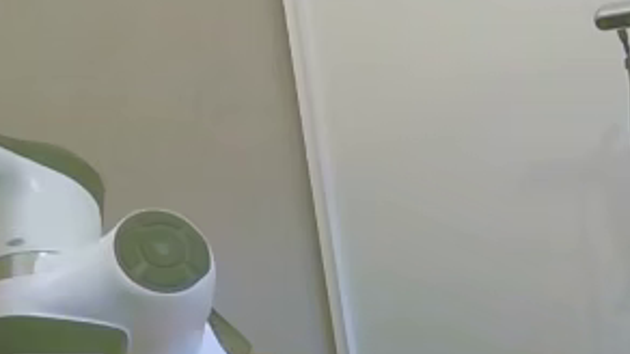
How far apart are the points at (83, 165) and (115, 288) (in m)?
0.131
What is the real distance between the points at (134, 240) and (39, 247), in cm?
7.5
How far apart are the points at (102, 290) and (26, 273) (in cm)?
5.7
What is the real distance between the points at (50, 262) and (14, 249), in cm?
3.1
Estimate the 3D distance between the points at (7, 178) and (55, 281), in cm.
9.6
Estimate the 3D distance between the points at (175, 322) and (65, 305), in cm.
7.8
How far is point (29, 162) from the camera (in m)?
0.641
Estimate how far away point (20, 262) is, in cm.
60.8
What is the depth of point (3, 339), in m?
0.596
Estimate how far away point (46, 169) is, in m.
0.647
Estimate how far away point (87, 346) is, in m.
0.612
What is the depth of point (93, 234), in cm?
65.6
